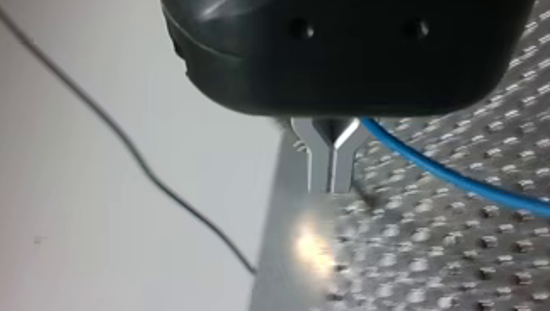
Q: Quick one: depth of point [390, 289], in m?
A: The depth is 0.33 m.
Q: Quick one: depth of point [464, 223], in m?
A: The depth is 0.33 m.
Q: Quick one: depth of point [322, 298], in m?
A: The depth is 0.35 m.
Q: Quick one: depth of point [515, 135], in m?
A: The depth is 0.34 m.
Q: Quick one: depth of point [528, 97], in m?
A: The depth is 0.35 m.
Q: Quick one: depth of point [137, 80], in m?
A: The depth is 0.52 m.
